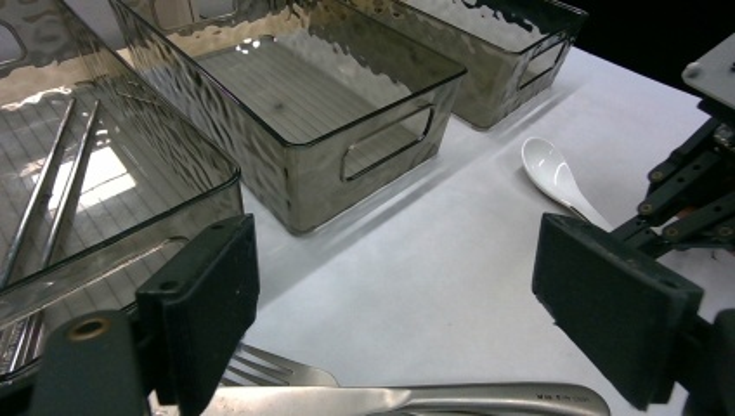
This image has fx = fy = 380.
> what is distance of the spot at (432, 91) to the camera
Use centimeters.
24
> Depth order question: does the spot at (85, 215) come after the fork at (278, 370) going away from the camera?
yes
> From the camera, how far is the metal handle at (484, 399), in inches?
7
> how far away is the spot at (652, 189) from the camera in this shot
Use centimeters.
23
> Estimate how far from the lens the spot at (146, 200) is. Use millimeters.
251
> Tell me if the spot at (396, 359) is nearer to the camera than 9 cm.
no
